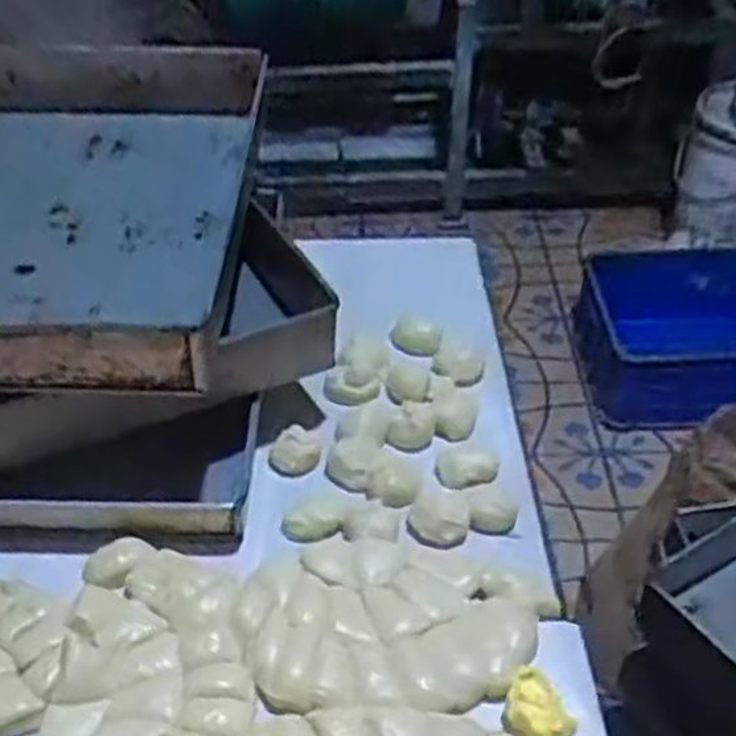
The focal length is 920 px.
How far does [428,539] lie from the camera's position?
66.5 cm

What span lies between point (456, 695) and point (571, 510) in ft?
4.873

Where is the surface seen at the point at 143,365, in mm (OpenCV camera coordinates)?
(-147, -1, 600)

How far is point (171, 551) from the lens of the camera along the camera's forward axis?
637 millimetres

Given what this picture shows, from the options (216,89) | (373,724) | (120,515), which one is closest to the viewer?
(373,724)

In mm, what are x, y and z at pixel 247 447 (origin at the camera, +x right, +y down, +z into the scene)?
(-95, 63, 721)

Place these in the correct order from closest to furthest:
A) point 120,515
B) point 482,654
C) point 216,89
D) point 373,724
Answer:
point 373,724 → point 482,654 → point 120,515 → point 216,89

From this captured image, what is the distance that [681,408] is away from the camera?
6.885 ft

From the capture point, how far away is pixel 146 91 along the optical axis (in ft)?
3.146

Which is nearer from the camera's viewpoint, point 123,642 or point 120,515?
point 123,642

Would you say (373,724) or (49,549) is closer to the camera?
(373,724)

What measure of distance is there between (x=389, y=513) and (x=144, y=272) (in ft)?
0.877

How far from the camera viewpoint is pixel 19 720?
51.9 centimetres

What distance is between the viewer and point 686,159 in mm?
2336

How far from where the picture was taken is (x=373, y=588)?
2.032 feet

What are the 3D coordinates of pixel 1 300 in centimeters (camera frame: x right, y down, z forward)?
(-28.0, -5.1, 70.1)

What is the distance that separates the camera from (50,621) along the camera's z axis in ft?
1.875

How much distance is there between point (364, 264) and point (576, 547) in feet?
3.448

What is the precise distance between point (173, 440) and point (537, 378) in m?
1.666

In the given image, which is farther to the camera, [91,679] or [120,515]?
[120,515]

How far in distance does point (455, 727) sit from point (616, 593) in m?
1.022

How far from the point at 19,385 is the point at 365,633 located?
286mm

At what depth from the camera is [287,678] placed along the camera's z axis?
553mm
